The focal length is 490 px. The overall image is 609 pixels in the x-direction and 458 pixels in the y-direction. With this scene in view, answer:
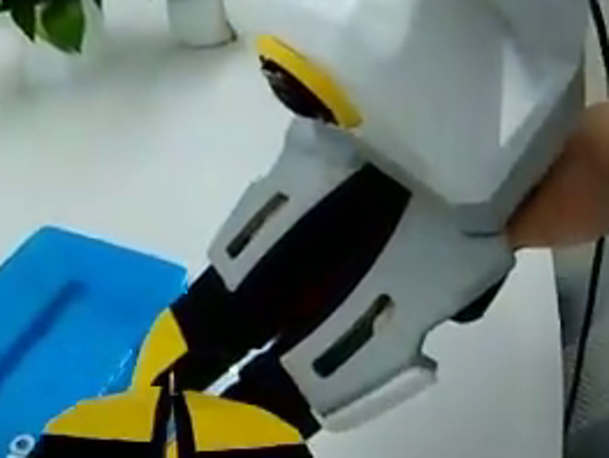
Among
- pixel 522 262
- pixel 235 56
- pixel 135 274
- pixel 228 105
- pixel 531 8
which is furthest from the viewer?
pixel 235 56

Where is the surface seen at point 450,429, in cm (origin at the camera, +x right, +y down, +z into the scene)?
(8.8, 11.4, 25.5)

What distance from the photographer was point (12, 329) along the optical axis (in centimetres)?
27.9

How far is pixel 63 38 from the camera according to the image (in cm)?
50.5

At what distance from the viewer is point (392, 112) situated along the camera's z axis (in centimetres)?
8.2

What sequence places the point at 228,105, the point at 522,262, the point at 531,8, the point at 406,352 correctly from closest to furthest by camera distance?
the point at 531,8, the point at 406,352, the point at 522,262, the point at 228,105

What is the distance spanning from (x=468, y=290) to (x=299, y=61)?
6.9 centimetres

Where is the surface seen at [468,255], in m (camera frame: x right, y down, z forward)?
(0.041, 0.008, 0.116)

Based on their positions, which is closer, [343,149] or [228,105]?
[343,149]

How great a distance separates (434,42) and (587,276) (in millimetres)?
307

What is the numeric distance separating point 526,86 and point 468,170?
20mm

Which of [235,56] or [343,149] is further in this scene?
[235,56]

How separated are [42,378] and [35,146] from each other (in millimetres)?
318

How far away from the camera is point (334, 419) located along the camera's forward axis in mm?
128

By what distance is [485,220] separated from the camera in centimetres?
10.7

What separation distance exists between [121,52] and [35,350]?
54.6cm

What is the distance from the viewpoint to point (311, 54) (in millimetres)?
81

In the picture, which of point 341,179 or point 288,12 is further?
point 341,179

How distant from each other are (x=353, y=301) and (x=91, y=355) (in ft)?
0.729

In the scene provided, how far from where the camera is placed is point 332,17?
0.251ft

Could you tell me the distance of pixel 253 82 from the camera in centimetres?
57.4

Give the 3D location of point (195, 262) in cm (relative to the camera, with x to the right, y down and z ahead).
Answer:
(-7.9, 2.6, 35.5)

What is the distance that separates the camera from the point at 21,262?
0.282m
